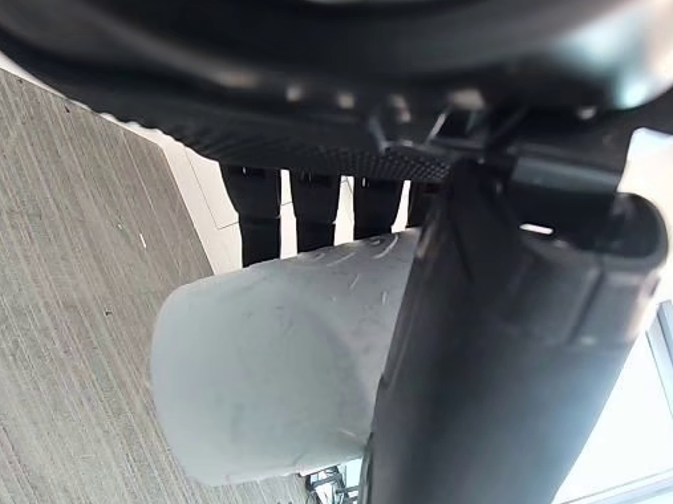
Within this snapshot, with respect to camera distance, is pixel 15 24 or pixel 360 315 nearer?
pixel 15 24

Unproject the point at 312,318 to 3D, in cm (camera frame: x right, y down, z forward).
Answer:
(-0.6, 1.6, 9.6)

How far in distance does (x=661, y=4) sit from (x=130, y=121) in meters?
0.072

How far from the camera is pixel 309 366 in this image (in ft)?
0.303

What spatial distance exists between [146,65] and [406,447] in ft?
0.201

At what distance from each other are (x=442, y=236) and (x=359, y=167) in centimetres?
4.2

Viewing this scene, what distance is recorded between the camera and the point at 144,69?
0.054 m

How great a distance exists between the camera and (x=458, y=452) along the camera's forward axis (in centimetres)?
5.2

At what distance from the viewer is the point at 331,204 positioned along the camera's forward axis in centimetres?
14.0

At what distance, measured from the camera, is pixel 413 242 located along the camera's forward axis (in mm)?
106

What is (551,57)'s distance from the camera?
0.049 meters

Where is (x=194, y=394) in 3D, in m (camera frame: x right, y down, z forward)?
(-0.033, 0.034, 0.098)

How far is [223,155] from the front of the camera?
0.258ft

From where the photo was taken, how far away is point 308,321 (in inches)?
3.77

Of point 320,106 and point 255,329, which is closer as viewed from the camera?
point 320,106

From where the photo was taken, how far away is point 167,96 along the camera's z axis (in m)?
0.058

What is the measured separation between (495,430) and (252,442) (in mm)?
62

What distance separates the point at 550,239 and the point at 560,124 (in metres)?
0.023

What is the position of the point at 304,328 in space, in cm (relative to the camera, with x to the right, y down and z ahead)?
(-0.7, 1.8, 9.5)

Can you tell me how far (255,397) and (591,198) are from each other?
0.079 m

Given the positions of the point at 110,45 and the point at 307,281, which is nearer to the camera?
the point at 110,45
